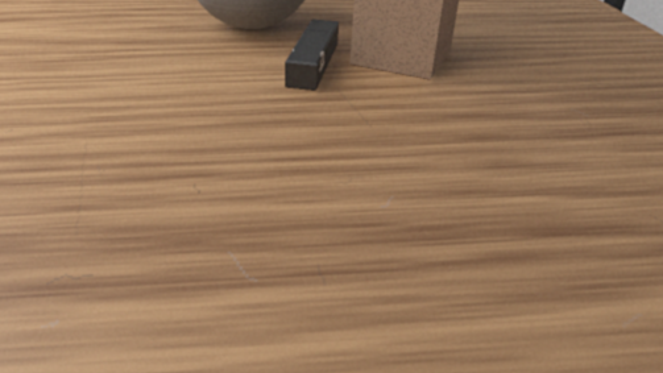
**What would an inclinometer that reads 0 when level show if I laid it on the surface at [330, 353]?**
Approx. 0 degrees

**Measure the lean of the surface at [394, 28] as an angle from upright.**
Approx. 0 degrees

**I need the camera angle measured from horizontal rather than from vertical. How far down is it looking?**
Approx. 35 degrees

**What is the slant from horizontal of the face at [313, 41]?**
Approx. 0 degrees

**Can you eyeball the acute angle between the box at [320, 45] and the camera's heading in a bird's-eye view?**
Approx. 8 degrees

